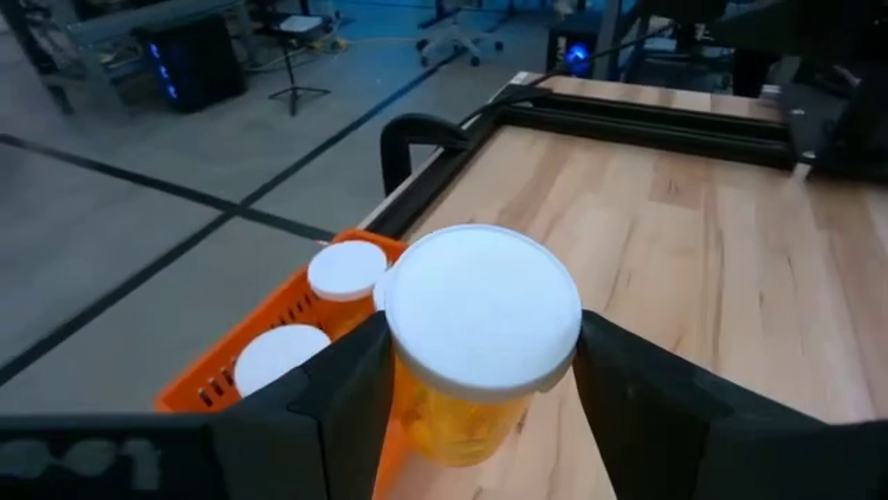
- Would cropping away the left half of the photo leave the part of the orange basket at (201,390) in it?
= no
- Suppose the orange basket at (201,390) gets nudged to the left in the picture; would it end up more centred?
= no
- In image terms, which way, left or right, should the gripper shift to go from the bottle at (347,268) over to the white cap at (482,296)?
= right
- Reading the image from left to right, which do you come to first, the white cap at (482,296) or the bottle at (347,268)?
= the bottle
